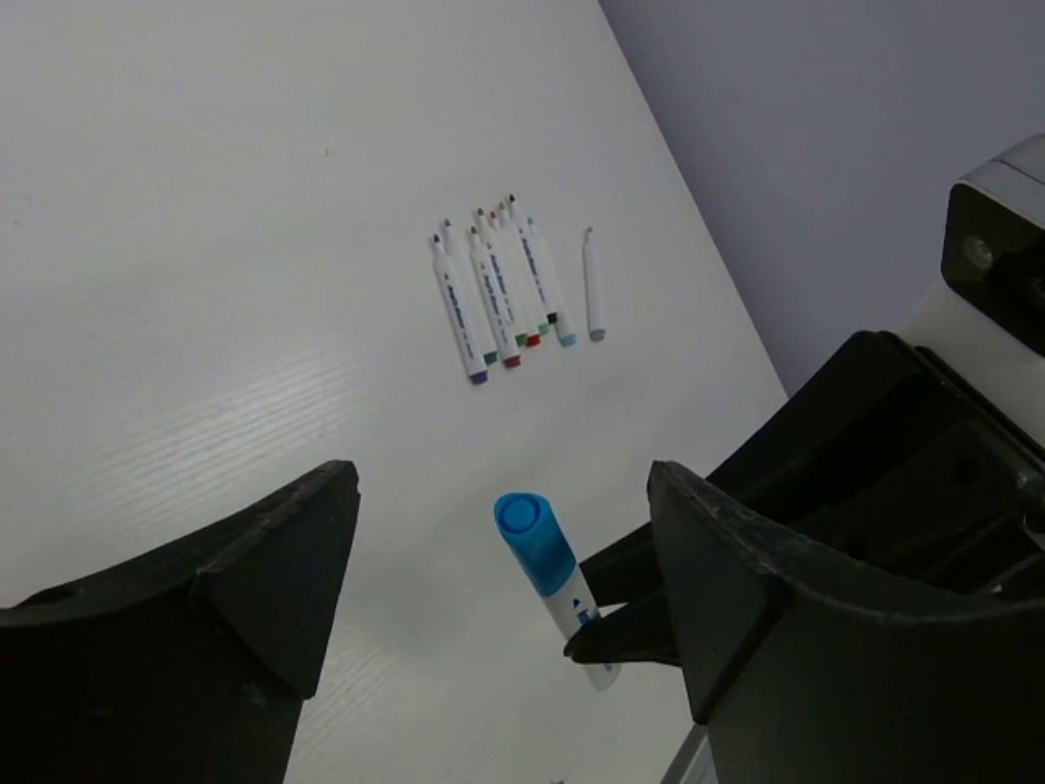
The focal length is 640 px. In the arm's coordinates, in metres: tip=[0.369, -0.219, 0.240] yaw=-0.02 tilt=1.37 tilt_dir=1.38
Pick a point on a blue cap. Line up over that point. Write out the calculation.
Blue cap: at (524, 515)
Where the gripper would land: (219, 580)
Error right in the image ≈ 0.000 m
Error up in the image ≈ -0.013 m (measured parallel to the ground, though from here the point appears above the landing spot)
Image right, in the arm's axes = (cos(yaw), sin(yaw)) = (cos(-0.02), sin(-0.02)) = (1.000, -0.020)
Image up, in the arm's axes = (-sin(yaw), cos(yaw)) = (0.020, 1.000)
Move = error right * image right + error up * image up = 0.000 * (1.000, -0.020) + (-0.013) * (0.020, 1.000) = (0.000, -0.013) m
Target = tip + move = (0.369, -0.219) + (0.000, -0.013) = (0.369, -0.232) m
Length of the move = sqrt(0.000^2 + (-0.013)^2) = 0.013 m
Lined up before moving (within 0.02 m)? 0.013 < 0.02, so yes
